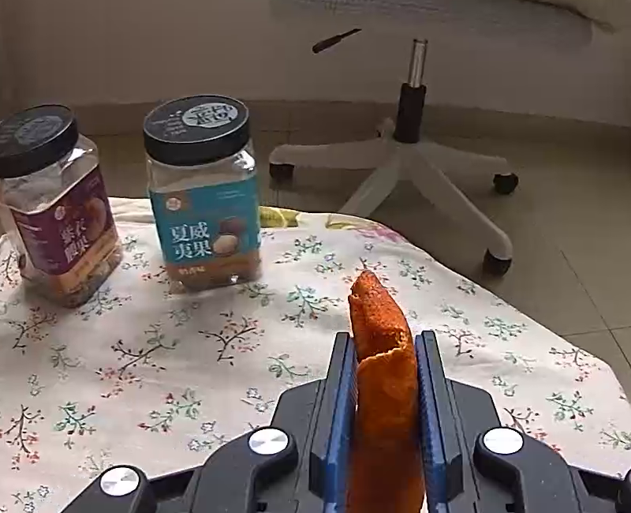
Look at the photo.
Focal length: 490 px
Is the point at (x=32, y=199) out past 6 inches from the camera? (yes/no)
Yes.
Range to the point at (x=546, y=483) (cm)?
Approximately 6.3 centimetres.
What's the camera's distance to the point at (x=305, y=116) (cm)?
Approximately 130.0 centimetres.
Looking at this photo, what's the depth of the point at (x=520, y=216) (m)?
Approximately 1.036 metres.
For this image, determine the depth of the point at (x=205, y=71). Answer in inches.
Approximately 48.1 inches.
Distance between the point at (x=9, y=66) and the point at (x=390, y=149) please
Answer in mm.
Approximately 1118 millimetres.
